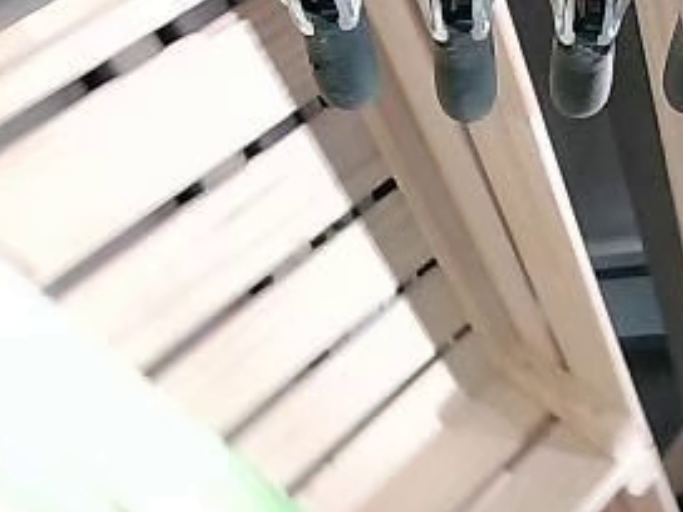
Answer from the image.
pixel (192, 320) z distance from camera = 49.0 centimetres.
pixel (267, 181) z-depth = 50.1 centimetres.
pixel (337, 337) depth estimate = 55.3 centimetres.
